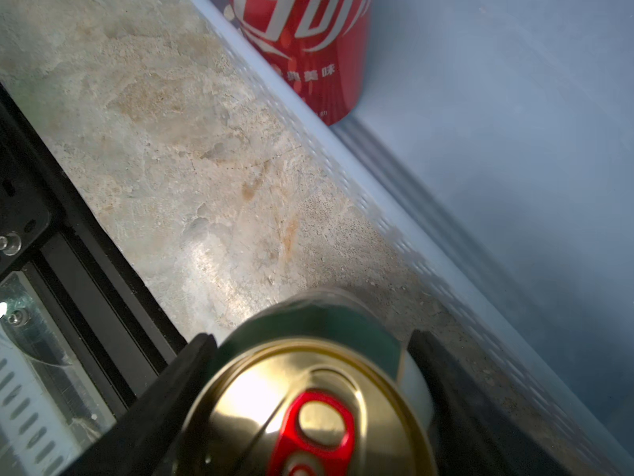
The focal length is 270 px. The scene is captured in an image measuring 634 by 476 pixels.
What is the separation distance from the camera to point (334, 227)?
0.179 m

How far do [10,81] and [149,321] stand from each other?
227 millimetres

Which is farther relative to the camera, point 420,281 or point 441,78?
point 441,78

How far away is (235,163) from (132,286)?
110mm

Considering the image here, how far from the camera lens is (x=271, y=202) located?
0.604 feet

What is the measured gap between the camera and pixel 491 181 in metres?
0.176

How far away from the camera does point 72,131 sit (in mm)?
202

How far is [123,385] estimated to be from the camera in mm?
174

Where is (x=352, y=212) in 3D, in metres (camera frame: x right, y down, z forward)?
(0.024, -0.016, 0.179)

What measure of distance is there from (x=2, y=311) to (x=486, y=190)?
34.3cm

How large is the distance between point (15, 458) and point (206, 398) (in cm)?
21.8

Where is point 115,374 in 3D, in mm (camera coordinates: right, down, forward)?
(-136, 85, 176)

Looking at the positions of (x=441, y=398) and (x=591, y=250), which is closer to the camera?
(x=441, y=398)

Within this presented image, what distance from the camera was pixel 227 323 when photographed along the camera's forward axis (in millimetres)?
176

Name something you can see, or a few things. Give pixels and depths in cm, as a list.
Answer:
- gold-topped can (317,408): 6.1 cm

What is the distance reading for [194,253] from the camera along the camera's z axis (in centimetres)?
18.3

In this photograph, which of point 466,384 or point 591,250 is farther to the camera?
point 591,250

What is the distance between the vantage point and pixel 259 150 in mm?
191
